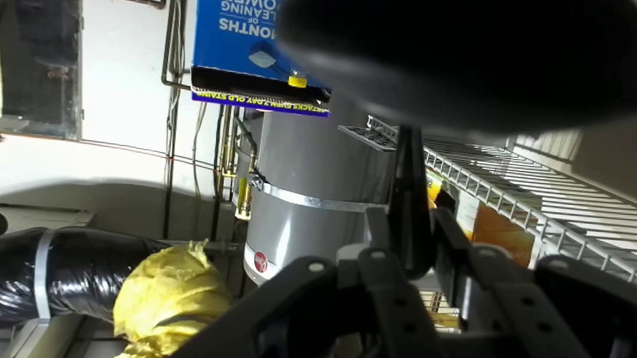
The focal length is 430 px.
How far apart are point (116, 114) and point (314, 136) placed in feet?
4.88

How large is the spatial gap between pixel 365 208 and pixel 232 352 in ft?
4.48

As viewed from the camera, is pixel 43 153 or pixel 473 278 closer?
pixel 473 278

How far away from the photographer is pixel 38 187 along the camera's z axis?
7.951ft

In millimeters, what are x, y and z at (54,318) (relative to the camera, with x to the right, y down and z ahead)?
(-1119, 595, 1869)

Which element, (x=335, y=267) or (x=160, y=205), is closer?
(x=335, y=267)

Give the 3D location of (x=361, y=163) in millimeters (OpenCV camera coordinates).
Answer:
(139, -49, 1396)

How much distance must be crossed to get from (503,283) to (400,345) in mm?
38

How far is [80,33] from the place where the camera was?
7.394ft

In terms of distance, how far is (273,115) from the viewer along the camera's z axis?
1.47 m

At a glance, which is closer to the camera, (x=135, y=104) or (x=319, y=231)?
(x=319, y=231)

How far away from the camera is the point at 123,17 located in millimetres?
2257

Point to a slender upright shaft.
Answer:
(412, 191)

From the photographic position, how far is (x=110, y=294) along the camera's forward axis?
1.85 metres

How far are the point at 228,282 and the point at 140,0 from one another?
5.069 feet

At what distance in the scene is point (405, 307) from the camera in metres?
0.10

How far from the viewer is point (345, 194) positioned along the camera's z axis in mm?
1408

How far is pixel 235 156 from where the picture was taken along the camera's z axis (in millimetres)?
2413
